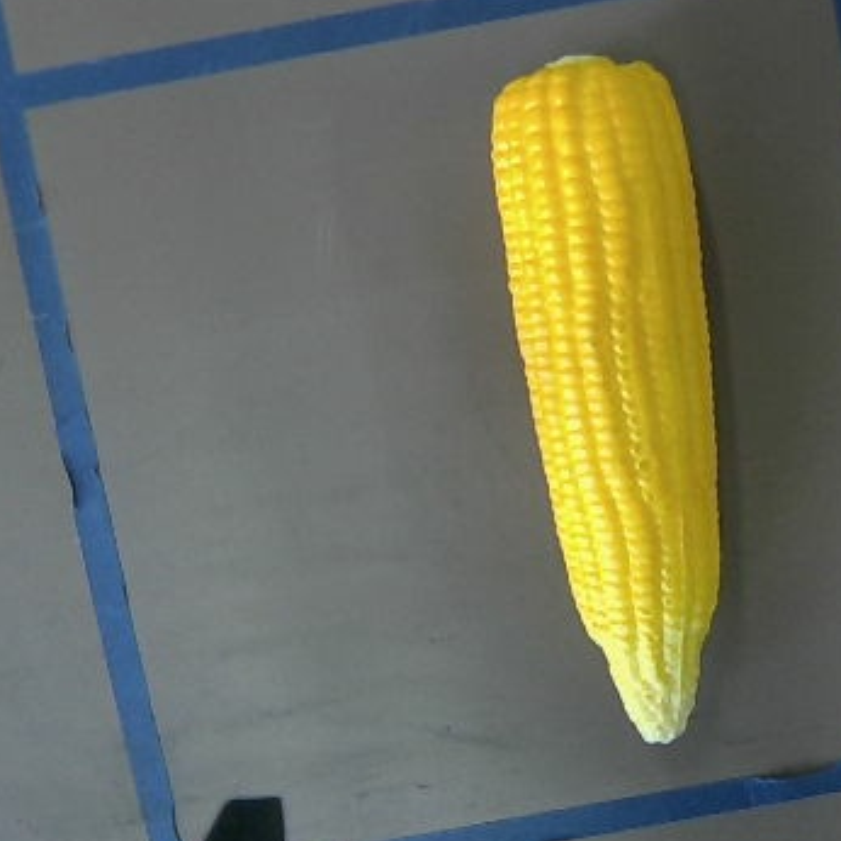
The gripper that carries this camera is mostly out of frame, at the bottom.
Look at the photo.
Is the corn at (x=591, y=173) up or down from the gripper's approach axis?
up
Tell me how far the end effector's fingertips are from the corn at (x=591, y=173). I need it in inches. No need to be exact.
6
